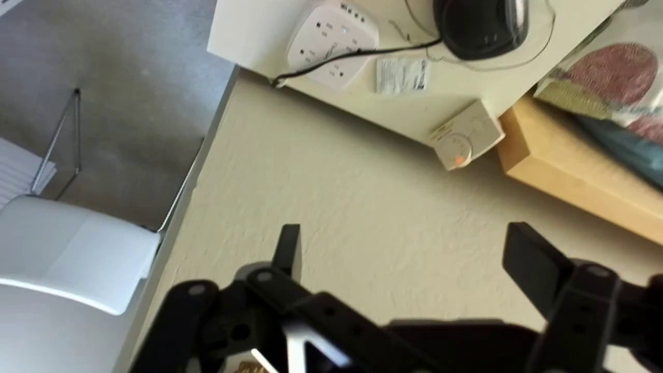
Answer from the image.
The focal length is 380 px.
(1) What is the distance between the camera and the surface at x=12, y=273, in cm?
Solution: 106.1
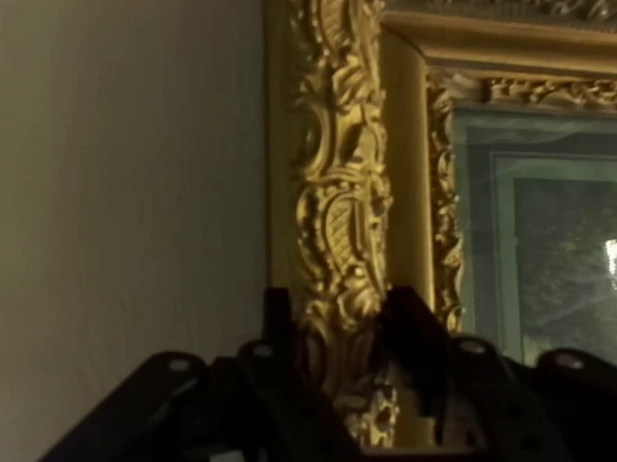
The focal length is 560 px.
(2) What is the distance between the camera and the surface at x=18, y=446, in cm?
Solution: 16.0
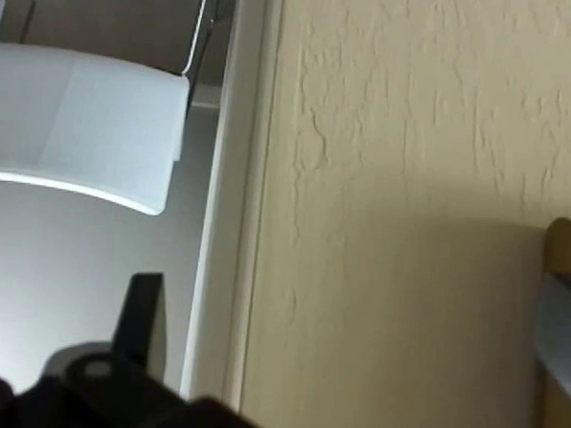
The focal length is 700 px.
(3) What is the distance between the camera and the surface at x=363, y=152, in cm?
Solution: 36.1
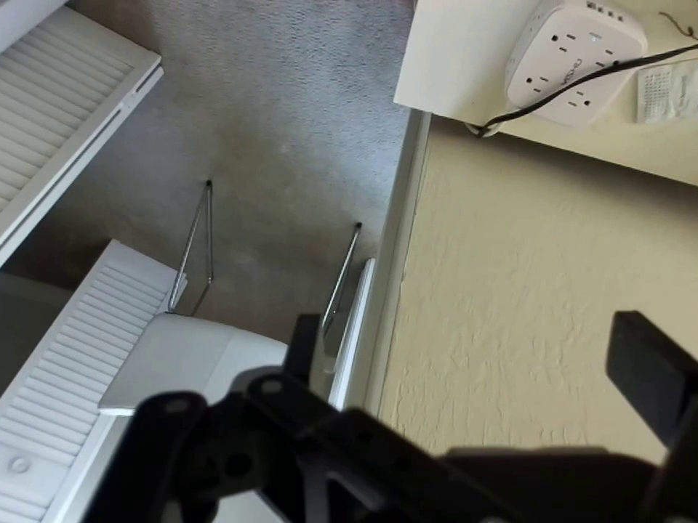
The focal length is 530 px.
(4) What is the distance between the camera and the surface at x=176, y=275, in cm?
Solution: 199.0
